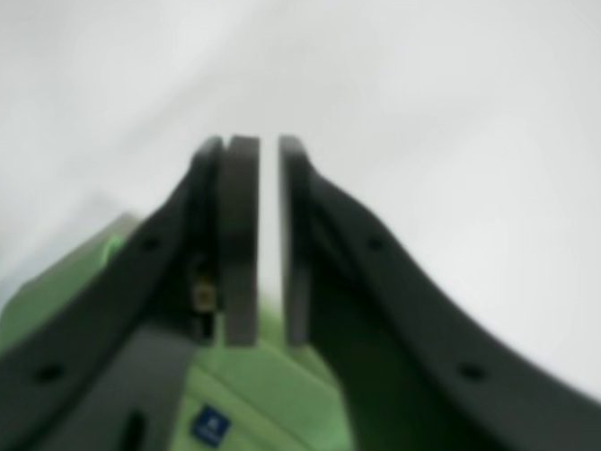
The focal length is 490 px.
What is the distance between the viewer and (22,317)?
0.198 m

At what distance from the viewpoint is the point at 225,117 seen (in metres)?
0.238

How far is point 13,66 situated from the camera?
202mm

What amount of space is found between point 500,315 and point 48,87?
265 millimetres

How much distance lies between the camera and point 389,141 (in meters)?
0.274

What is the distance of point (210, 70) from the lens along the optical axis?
238 millimetres

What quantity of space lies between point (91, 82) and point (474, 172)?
0.705 feet

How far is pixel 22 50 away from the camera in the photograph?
0.670 feet

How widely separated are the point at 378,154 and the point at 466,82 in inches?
3.11

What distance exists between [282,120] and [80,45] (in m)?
0.102

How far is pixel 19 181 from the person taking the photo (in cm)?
20.1

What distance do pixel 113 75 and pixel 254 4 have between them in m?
0.084

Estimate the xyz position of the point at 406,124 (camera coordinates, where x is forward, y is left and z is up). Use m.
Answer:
(0.280, -0.059, 0.057)

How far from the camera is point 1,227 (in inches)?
7.80

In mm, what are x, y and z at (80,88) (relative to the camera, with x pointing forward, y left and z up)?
(213, 100, 62)

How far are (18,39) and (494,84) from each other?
264 millimetres

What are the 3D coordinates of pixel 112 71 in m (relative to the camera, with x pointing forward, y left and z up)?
(0.219, 0.087, 0.072)

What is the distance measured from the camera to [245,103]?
24.3 centimetres
